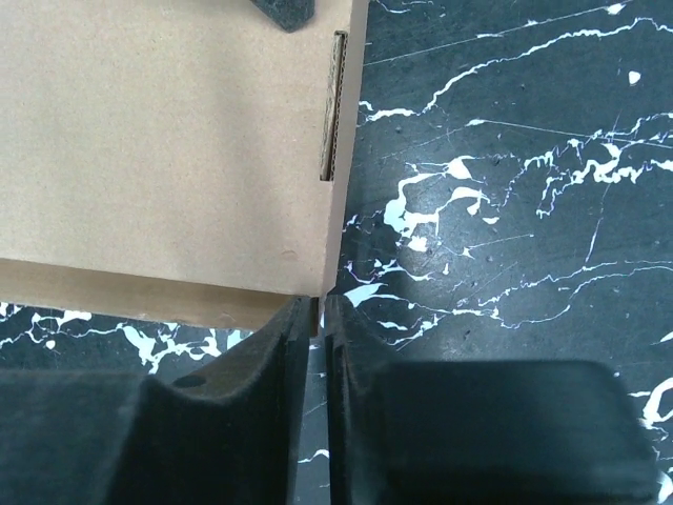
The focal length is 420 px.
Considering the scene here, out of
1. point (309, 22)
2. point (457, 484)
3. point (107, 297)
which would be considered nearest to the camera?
point (457, 484)

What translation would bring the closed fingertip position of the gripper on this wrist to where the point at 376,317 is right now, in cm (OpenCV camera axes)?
(2.5, 0.9, 2.5)

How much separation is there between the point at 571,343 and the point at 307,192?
12.3 cm

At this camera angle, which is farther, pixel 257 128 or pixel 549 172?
pixel 549 172

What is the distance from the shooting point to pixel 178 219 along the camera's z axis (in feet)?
0.477

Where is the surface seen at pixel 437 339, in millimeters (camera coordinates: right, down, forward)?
(42, 35, 173)

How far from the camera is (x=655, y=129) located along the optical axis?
158mm

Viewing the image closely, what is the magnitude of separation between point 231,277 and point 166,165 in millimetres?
45

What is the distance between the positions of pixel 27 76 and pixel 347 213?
0.412 ft

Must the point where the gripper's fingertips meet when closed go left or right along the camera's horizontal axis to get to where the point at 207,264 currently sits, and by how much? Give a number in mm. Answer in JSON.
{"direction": "left", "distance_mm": 38}

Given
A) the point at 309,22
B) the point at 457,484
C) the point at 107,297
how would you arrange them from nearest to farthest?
1. the point at 457,484
2. the point at 309,22
3. the point at 107,297

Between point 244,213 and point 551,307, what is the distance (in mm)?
127

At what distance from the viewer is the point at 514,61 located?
0.161 meters

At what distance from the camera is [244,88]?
0.139 metres

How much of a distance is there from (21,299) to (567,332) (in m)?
0.218

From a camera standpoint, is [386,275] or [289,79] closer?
[289,79]

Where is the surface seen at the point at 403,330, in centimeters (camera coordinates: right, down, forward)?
(2.8, 3.1, 17.4)

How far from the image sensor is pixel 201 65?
139mm

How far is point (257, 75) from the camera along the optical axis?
13.8 centimetres

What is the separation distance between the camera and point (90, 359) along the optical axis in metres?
0.189

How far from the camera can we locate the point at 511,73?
161 mm

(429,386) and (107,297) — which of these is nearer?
(429,386)

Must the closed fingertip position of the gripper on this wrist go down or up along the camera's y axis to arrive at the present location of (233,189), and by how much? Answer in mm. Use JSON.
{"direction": "up", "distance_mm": 40}

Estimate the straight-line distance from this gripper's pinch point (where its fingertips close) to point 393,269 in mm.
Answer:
41

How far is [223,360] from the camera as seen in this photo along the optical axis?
85 millimetres

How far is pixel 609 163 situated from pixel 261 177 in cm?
13.4

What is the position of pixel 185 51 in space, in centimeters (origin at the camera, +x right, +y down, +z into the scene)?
(-5.1, -6.9, 13.9)
